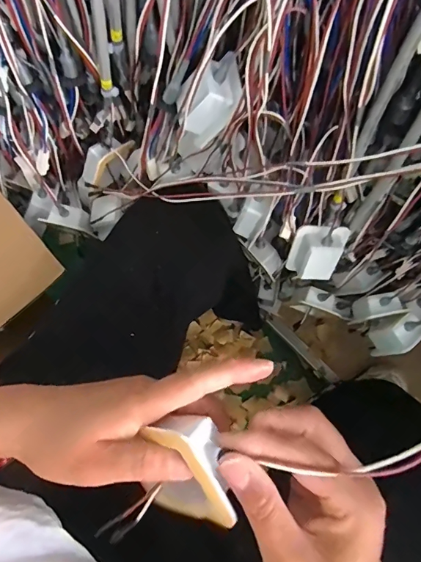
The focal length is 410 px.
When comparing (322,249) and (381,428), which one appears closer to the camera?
(322,249)

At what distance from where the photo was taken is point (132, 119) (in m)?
0.505

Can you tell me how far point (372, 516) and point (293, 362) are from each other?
2.659ft

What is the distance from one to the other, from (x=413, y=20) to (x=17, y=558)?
0.424 meters

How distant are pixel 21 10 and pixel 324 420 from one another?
1.430 feet

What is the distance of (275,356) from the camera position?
1.010m

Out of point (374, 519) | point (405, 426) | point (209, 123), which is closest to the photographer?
point (374, 519)

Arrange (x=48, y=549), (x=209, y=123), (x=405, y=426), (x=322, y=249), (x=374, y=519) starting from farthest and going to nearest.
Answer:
(x=405, y=426) > (x=322, y=249) > (x=209, y=123) > (x=48, y=549) > (x=374, y=519)

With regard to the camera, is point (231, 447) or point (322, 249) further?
point (322, 249)

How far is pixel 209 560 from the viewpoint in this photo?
0.465 m

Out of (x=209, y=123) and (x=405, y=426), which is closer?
(x=209, y=123)

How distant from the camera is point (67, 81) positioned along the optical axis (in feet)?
1.365

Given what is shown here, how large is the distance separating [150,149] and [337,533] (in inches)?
15.74

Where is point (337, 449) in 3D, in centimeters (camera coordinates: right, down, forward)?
(6.9, 9.2, 22.4)

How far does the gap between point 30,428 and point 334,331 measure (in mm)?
760

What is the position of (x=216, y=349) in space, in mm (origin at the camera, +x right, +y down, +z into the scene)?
(14, 168, 1007)

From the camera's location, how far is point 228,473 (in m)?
0.213

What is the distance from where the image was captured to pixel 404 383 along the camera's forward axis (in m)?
0.827

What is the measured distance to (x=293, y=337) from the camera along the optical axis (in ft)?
3.040

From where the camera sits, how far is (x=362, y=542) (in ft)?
0.644

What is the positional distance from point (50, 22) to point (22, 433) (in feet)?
1.163

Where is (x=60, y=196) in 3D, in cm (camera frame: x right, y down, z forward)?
(-21.4, -12.0, 58.4)

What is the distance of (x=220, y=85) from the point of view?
0.374 metres
